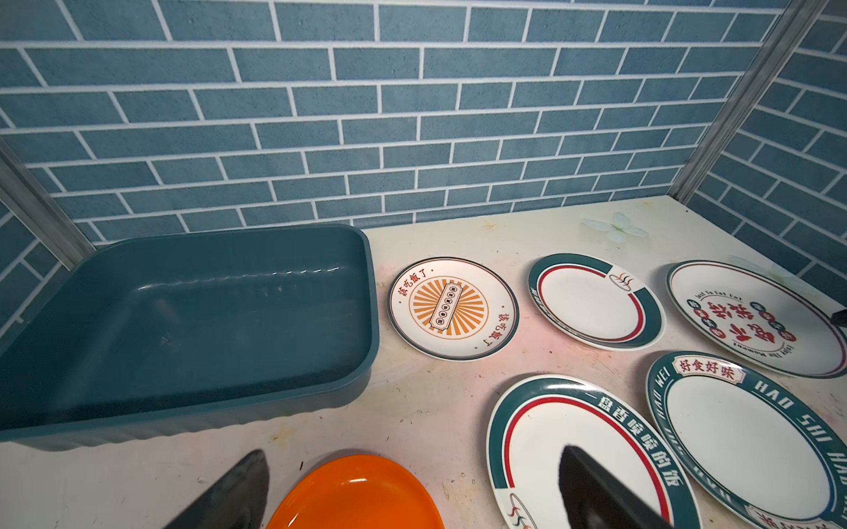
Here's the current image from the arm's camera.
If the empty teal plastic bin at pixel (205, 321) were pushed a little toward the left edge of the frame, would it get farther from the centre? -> yes
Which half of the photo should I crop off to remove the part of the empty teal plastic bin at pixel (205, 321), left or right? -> left
